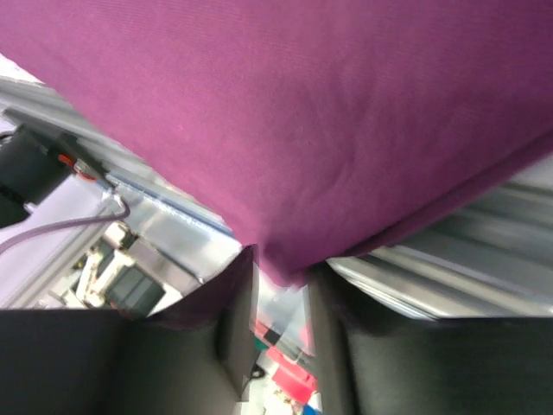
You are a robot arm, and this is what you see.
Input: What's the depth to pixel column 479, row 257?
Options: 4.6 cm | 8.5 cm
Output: 8.5 cm
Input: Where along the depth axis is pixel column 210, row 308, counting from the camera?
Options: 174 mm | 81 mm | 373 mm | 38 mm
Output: 81 mm
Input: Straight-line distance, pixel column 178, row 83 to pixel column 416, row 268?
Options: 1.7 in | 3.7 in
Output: 3.7 in
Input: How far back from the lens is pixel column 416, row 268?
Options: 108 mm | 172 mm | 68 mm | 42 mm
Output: 108 mm
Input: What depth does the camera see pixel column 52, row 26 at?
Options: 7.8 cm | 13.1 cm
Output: 13.1 cm
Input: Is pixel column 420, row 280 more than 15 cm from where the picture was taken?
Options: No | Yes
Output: No
